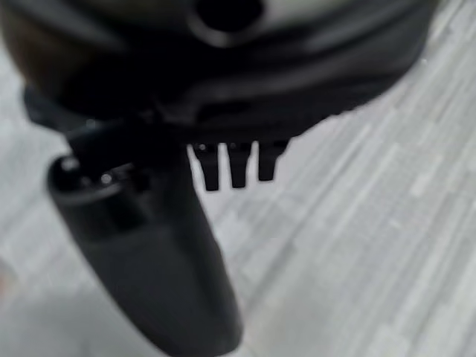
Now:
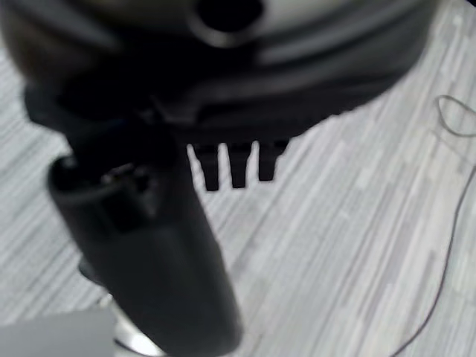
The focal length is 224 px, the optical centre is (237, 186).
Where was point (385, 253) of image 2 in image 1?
[441, 269]
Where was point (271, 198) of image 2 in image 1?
[314, 200]
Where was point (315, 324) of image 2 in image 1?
[355, 338]
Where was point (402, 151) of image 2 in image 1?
[466, 157]
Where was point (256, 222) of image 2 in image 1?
[297, 223]
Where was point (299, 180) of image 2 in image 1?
[345, 183]
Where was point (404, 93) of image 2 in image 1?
[470, 93]
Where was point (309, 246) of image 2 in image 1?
[352, 254]
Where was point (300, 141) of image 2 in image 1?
[347, 142]
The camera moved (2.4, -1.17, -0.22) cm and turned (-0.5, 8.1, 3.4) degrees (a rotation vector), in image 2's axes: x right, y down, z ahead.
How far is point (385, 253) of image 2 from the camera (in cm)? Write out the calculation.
Match in image 1: (441, 269)
Lens distortion: small
With the camera's turn undone = (441, 269) rotated by (0.5, -8.1, -3.4) degrees = (393, 248)
Shift in x = 393 - 385 = 8 px, too small to triangulate
Depth by eye ~ 65.7 cm
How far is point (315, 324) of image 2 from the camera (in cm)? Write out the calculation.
Match in image 1: (355, 338)
Lens distortion: small
With the camera's turn undone = (355, 338) rotated by (0.5, -8.1, -3.4) degrees = (325, 320)
Shift in x = 325 - 315 = 10 px
Pixels from centre = 325 - 237 = 88 px
Depth = (focal length * move right - pixels from centre * move ahead) / shift = (224 * 2.4 - 88 * (-0.22)) / 10 = (537.6 - (-19.36)) / 10 = 556.96 / 10 = 55.7 cm
